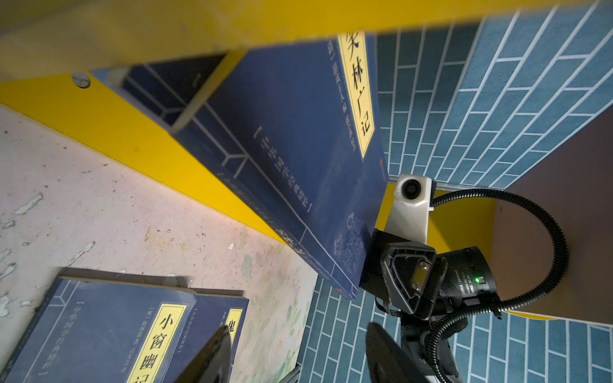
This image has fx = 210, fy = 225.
Question: Imagine showing someone this image flipped left-to-right; which object would they see farther left, the yellow title label at 233,319 or the book at 107,331?
Answer: the yellow title label

Question: Suppose the yellow title label at 233,319 and the book at 107,331 were shifted, keeping their distances from the camera, so it looked straight through both. Which would be in front, the book at 107,331 or the yellow title label at 233,319?
Answer: the book

Question: In a 1x2 grid whose cells are indexed by increasing x, which cell contains the book at 107,331, column 1 or column 0?
Answer: column 0

Question: With view-space z negative in front of the camera, would the book at 107,331 or the yellow title label at 233,319 have a z of smaller magnitude? Answer the book at 107,331 or the yellow title label at 233,319.
Answer: the book

